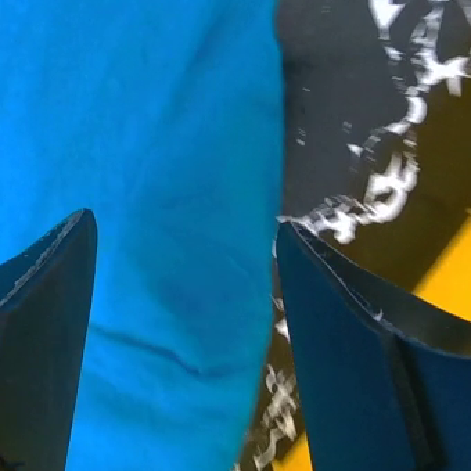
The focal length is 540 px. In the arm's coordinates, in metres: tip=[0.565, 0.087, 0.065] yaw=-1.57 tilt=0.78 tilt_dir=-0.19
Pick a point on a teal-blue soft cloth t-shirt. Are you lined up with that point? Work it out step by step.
Teal-blue soft cloth t-shirt: pixel (18, 53)
Spot straight below the gripper: (159, 205)
Error right in the image ≈ -0.046 m
Error up in the image ≈ 0.053 m
Image right, in the arm's axes = (cos(yaw), sin(yaw)) = (cos(-1.57), sin(-1.57)) = (0.001, -1.000)
Image up, in the arm's axes = (-sin(yaw), cos(yaw)) = (1.000, 0.001)
Move = error right · image right + error up · image up = -0.046 · (0.001, -1.000) + 0.053 · (1.000, 0.001) = (0.053, 0.046) m
Goal = tip + move = (0.565, 0.087) + (0.053, 0.046) = (0.618, 0.133) m
Length of the move = √(0.053² + 0.046²) = 0.070 m
Lined up (within 0.02 m)? 0.070 ≥ 0.02, so no
